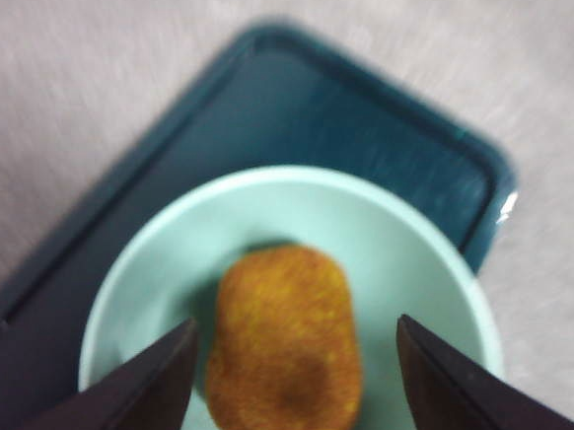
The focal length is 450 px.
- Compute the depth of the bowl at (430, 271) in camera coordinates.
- roughly 6.0 inches
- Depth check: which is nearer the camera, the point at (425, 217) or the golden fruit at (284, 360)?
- the golden fruit at (284, 360)
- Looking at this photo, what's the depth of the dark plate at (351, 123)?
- roughly 9.2 inches
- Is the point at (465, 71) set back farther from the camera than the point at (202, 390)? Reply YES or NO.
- YES
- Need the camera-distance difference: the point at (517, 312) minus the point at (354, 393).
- roughly 2.4 inches
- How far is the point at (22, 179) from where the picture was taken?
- roughly 8.2 inches
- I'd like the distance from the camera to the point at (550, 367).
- roughly 7.8 inches
